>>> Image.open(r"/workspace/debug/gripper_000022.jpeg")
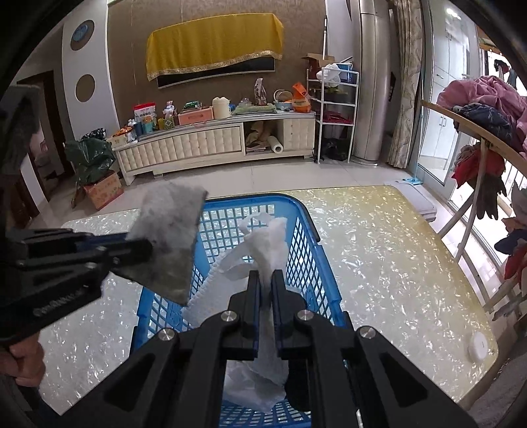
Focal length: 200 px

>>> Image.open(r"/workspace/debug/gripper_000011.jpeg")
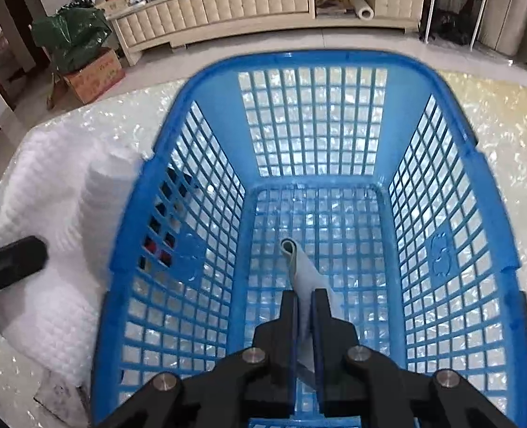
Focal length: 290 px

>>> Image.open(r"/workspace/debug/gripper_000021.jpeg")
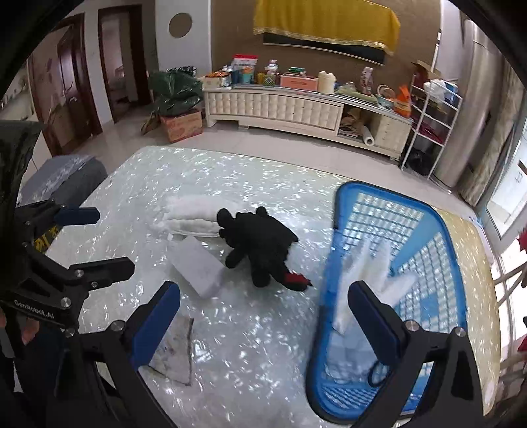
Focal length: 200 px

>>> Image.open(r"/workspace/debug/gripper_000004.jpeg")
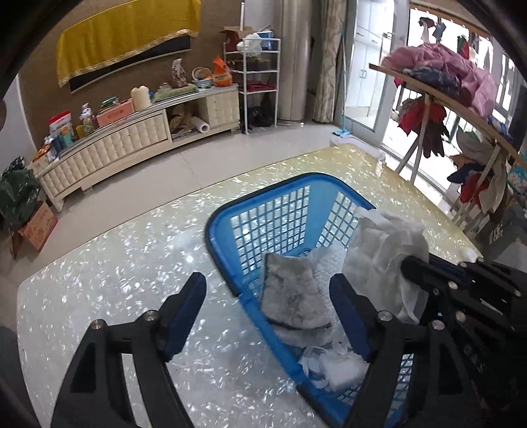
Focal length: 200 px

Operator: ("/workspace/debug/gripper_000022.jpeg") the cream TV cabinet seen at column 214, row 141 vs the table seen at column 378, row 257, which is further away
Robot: cream TV cabinet
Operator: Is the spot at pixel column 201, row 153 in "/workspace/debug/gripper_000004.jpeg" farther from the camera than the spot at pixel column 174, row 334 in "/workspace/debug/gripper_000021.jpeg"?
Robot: Yes
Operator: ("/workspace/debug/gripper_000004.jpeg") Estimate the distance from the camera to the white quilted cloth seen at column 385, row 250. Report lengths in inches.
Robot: 5
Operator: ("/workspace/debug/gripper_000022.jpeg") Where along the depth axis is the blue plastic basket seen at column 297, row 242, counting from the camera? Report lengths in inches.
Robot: 10
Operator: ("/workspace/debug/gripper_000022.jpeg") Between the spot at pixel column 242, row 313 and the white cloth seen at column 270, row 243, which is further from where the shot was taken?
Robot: white cloth seen at column 270, row 243
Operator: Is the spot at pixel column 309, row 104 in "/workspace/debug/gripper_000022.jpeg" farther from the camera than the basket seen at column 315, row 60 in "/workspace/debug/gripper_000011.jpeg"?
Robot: Yes
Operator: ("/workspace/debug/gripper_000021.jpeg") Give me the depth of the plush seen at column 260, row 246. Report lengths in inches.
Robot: 10
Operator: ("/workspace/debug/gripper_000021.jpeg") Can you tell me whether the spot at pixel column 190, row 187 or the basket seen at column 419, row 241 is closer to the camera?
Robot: basket seen at column 419, row 241
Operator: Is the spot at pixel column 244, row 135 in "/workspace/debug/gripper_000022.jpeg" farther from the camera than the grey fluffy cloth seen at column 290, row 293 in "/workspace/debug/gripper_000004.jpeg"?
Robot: Yes
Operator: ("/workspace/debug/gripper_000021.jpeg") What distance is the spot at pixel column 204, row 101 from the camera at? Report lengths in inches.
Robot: 56
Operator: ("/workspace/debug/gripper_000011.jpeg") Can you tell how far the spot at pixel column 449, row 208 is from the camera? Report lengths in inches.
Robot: 5
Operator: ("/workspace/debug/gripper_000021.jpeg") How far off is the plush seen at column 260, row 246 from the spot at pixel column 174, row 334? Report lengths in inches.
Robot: 7
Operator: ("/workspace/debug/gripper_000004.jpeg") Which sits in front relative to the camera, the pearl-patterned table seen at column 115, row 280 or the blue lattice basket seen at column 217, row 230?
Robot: blue lattice basket
